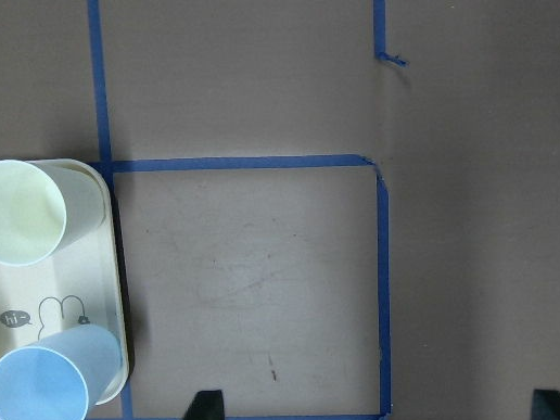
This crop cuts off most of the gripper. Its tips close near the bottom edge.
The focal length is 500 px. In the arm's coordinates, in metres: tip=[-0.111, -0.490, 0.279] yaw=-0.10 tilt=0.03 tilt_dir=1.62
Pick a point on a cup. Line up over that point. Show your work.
Cup: pixel (50, 382)
Where the gripper would land: (361, 257)
Offset right in the image ≈ -0.269 m
Offset up in the image ≈ -0.100 m
Image right, in the arm's axes = (cos(yaw), sin(yaw)) = (cos(-0.10), sin(-0.10)) = (0.995, -0.100)
Image up, in the arm's axes = (-sin(yaw), cos(yaw)) = (0.100, 0.995)
Move = offset right × image right + offset up × image up = -0.269 × (0.995, -0.100) + (-0.100) × (0.100, 0.995) = (-0.278, -0.073) m
New position = tip + move = (-0.111, -0.490) + (-0.278, -0.073) = (-0.389, -0.563) m
Length of the move = √((-0.278)² + (-0.073)²) = 0.287 m
Lined up before moving (within 0.02 m)? 0.287 ≥ 0.02, so no
